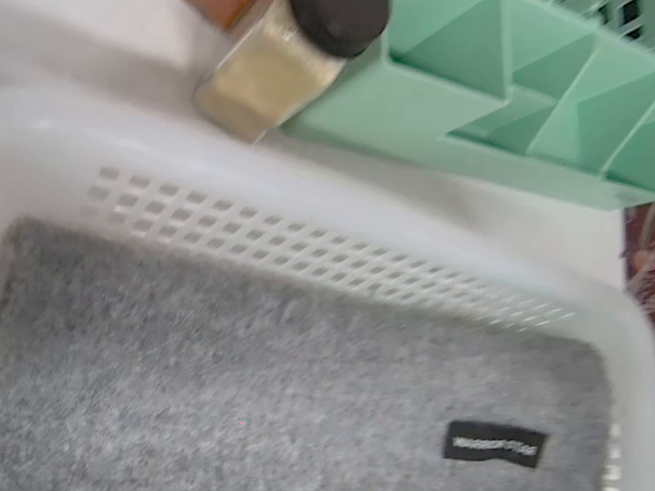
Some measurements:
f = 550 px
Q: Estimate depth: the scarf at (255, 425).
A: 22.0 centimetres.
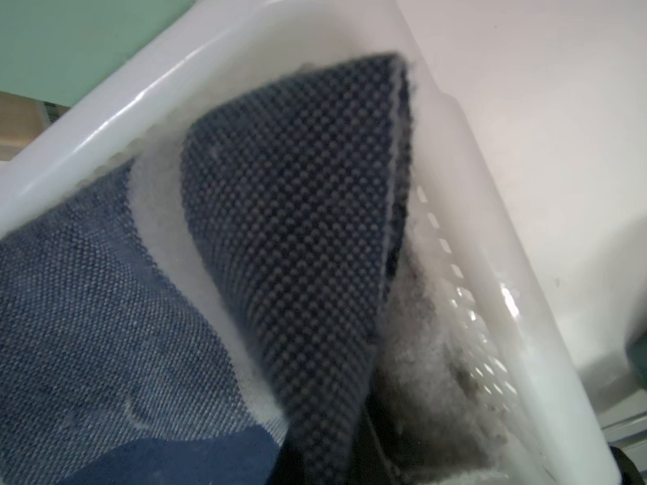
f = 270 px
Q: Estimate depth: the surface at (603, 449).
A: 9.7 centimetres.
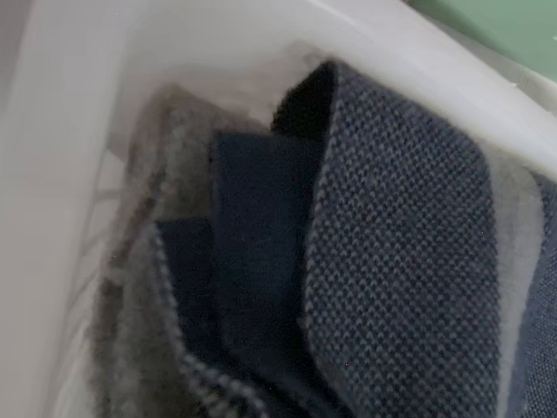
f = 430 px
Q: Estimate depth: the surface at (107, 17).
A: 8.6 centimetres.
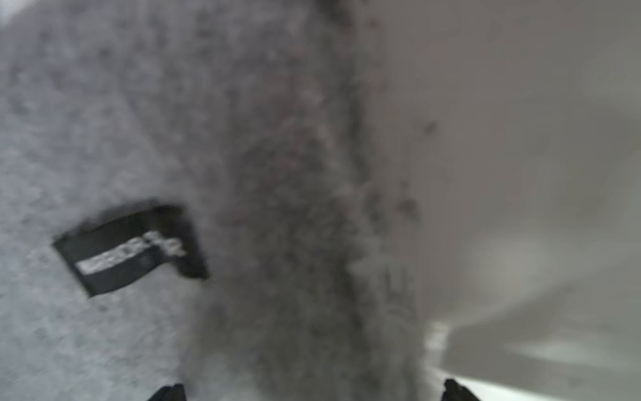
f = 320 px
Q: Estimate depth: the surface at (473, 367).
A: 9.9 centimetres.
